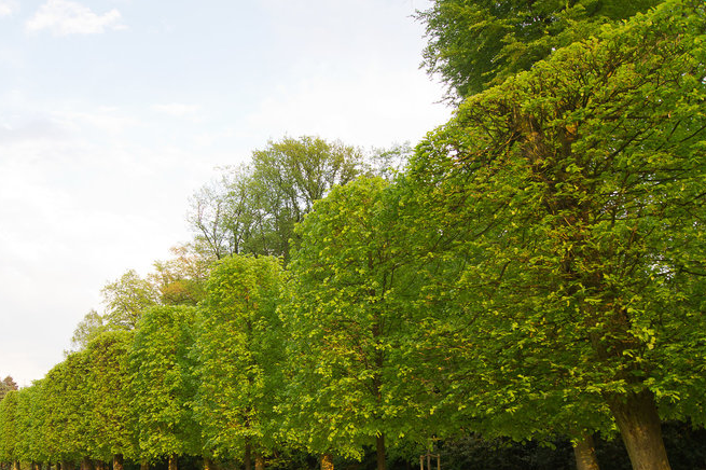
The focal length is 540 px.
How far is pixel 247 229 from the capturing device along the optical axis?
42740 mm

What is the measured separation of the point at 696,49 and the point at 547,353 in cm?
624

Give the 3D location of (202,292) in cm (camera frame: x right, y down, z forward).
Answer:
(-1235, 473, 4357)

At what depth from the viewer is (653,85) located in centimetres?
1034

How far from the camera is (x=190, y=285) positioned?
45105mm

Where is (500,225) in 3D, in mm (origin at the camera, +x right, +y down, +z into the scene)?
(3354, -202, 12232)

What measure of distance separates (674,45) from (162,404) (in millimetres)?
24860

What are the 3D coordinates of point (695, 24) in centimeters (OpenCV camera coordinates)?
(626, -384, 997)

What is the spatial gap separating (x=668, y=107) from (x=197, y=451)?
25.4 meters

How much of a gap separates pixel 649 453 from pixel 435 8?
1612 centimetres

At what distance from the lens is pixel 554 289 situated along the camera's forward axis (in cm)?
1106

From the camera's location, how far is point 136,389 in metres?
27.8

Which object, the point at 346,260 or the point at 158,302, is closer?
the point at 346,260

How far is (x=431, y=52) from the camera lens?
71.2ft

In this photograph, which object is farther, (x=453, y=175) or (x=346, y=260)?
(x=346, y=260)

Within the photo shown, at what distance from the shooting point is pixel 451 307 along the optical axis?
13.8m

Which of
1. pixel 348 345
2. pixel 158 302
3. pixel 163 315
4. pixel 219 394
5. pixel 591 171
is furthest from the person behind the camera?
pixel 158 302

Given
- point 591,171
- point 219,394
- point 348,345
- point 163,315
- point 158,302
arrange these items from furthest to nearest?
1. point 158,302
2. point 163,315
3. point 219,394
4. point 348,345
5. point 591,171

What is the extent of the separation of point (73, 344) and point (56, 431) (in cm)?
3146

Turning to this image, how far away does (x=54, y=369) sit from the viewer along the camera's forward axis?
40.9m

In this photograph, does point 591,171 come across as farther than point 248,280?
No

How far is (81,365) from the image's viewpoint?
36.5 metres

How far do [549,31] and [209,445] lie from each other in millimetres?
21556
